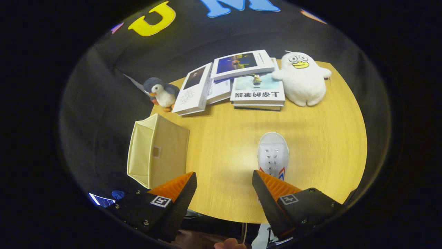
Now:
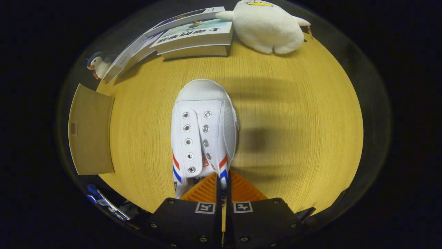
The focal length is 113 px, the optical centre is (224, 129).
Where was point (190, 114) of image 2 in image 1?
[268, 150]
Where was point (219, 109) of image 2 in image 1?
[282, 148]
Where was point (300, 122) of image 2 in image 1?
[319, 150]
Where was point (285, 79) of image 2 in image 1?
[312, 124]
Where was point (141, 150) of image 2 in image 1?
[224, 169]
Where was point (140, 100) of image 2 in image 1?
[220, 135]
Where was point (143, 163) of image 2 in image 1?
[225, 178]
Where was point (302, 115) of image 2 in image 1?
[320, 146]
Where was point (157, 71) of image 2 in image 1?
[230, 115]
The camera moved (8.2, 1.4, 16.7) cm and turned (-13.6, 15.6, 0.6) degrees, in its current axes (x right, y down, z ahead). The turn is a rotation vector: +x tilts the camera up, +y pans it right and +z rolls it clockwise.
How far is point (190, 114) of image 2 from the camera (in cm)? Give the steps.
Same point in image 1: (268, 150)
Lens distortion: too large to triangulate
Estimated depth ≈ 12.7 cm
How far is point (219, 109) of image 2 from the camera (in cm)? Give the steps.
Same point in image 1: (282, 148)
Lens distortion: too large to triangulate
Estimated depth ≈ 12.3 cm
